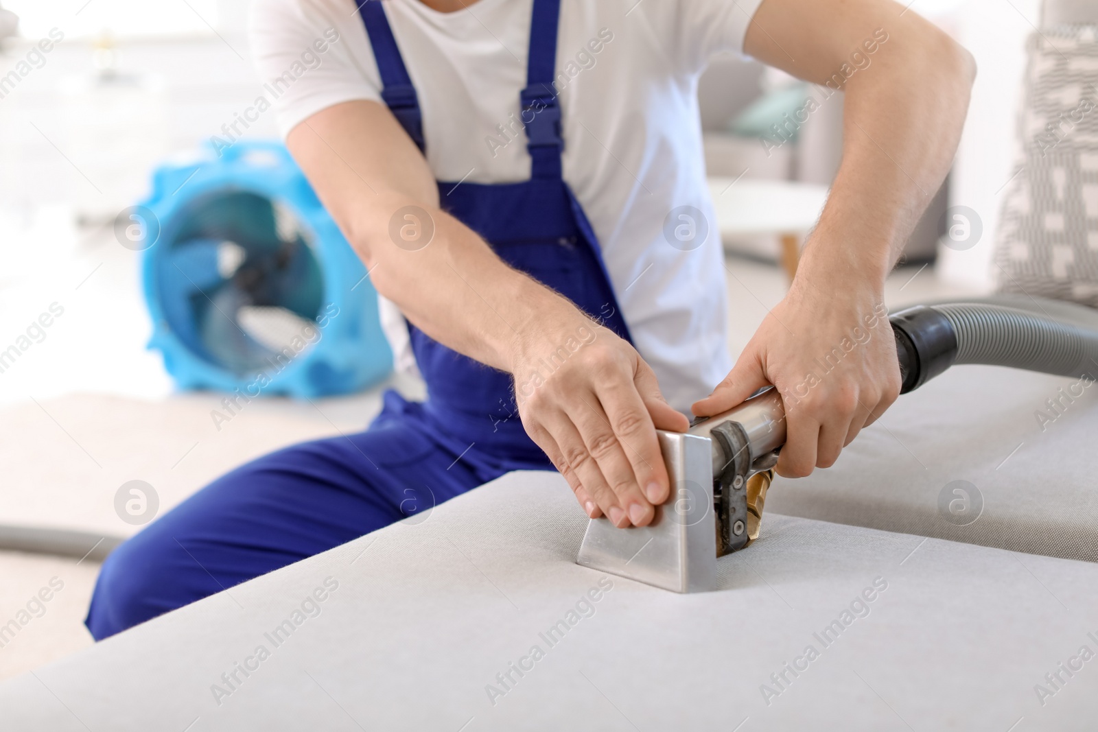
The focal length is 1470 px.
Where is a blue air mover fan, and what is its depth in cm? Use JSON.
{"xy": [255, 279], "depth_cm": 236.3}
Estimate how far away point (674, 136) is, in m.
1.28
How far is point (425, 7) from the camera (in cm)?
126.5
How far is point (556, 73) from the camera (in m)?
1.26
